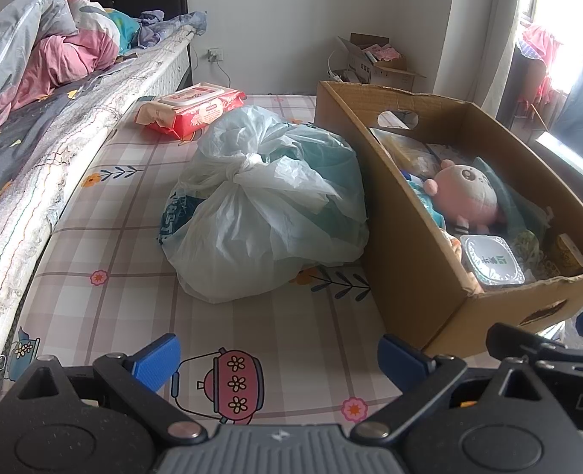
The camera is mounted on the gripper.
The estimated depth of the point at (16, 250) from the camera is 24.5 centimeters.
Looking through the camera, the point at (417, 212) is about 22.3 centimeters away.
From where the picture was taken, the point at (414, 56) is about 159.2 centimeters away.
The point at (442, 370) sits 7.8 centimeters from the camera.
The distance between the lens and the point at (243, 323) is 27.9 centimeters.
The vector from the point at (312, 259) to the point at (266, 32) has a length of 192.2 centimeters.
